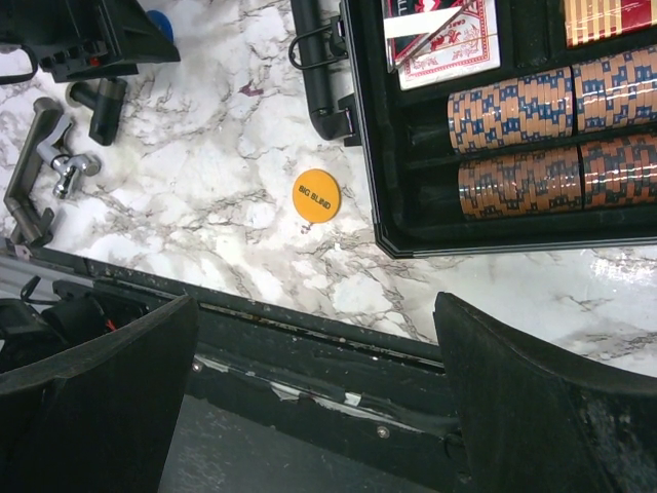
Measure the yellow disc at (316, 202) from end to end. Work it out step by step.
Actual span ~ 4.8 cm
Edge pixels: (316, 168), (316, 223)
Span in pixels = 223 - 168 = 55 px
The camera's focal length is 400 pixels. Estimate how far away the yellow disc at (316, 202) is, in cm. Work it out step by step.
Depth = focal length * actual span / span in pixels = 400 * 4.8 / 55 = 34.9 cm
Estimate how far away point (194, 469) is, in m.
0.548
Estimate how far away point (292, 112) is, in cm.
35.4
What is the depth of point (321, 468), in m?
0.436
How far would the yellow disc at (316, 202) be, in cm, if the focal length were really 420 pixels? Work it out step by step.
Depth = focal length * actual span / span in pixels = 420 * 4.8 / 55 = 36.7 cm
